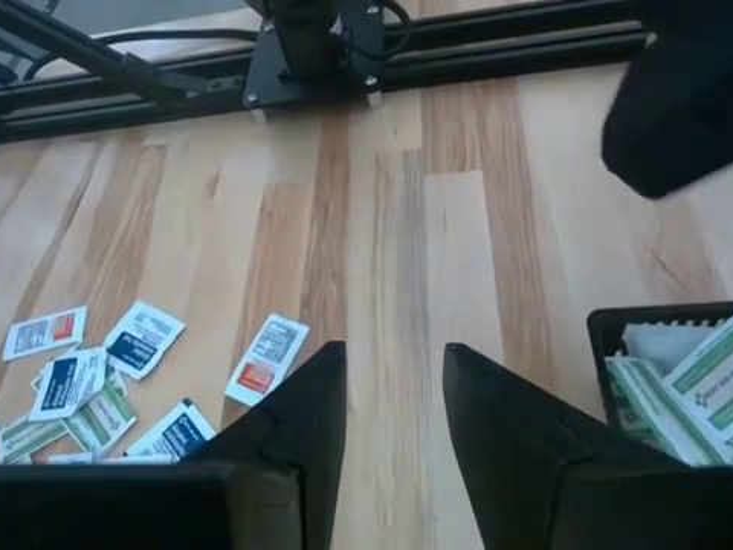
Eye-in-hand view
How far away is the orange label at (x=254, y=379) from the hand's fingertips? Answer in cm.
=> Close to 22.7 cm.
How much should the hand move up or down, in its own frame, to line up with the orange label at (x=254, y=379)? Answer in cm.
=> Move the gripper 11.8 cm down.
